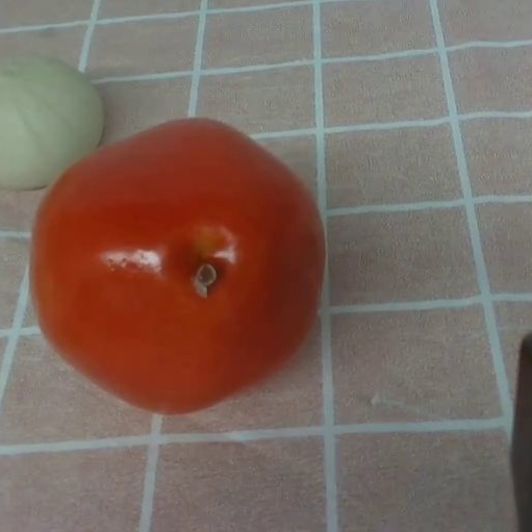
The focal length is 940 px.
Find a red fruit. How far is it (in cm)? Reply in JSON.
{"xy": [180, 262], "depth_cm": 22.7}
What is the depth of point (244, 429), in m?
0.266
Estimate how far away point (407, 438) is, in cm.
25.7
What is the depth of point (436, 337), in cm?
27.8
